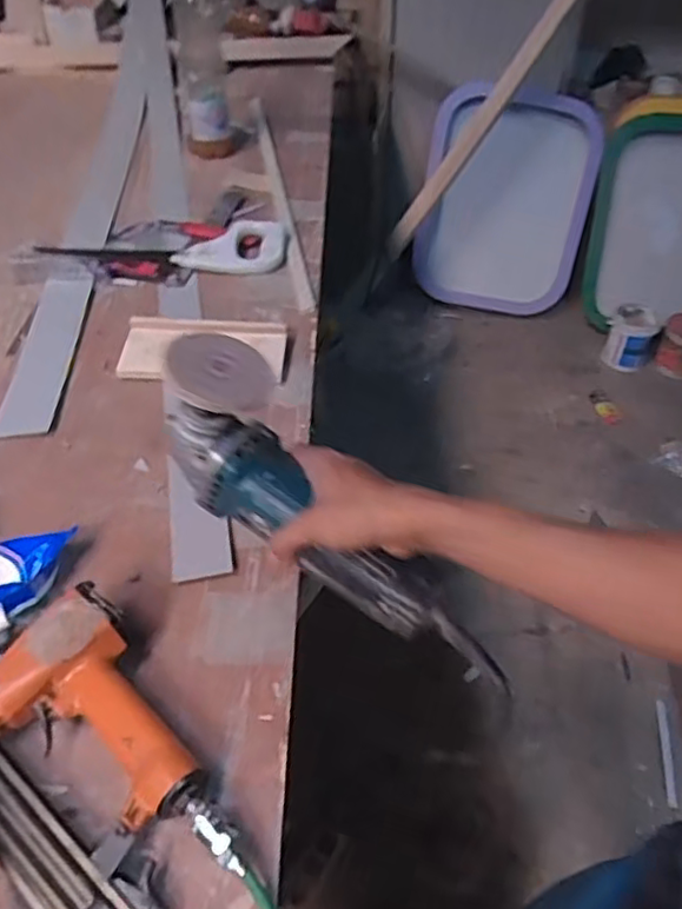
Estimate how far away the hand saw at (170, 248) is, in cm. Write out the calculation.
Opposite edges: (32, 246), (285, 246)
Physical size ≈ 38.2 cm
Size in pixels = 285 - 32 = 253 px
Focal length ≈ 710 px
Depth = focal length × physical size / size in pixels = 710 × 38.2 / 253 = 107.2 cm
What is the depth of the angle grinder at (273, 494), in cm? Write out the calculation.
Opposite edges: (239, 341), (508, 692)
Physical size ≈ 32.7 cm
Size in pixels = √((508 - 239)² + (692 - 341)²) = 442 px
Depth = focal length × physical size / size in pixels = 710 × 32.7 / 442 = 52.5 cm
